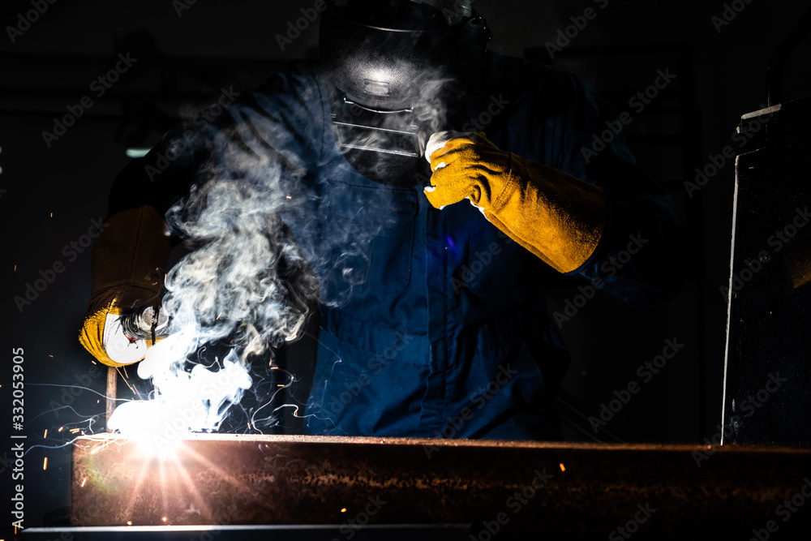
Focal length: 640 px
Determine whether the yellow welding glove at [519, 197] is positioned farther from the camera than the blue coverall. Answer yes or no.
No.

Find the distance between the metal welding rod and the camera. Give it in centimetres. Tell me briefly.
About 95.6 cm.

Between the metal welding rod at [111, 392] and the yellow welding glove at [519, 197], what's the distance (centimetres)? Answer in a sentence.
It's about 66.9 cm.

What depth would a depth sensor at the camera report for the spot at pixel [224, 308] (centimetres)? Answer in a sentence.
I'd say 115.9 cm.

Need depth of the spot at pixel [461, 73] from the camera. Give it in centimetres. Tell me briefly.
91.9 cm from the camera.

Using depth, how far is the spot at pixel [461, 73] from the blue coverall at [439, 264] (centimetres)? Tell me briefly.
About 29.6 cm, straight-line.

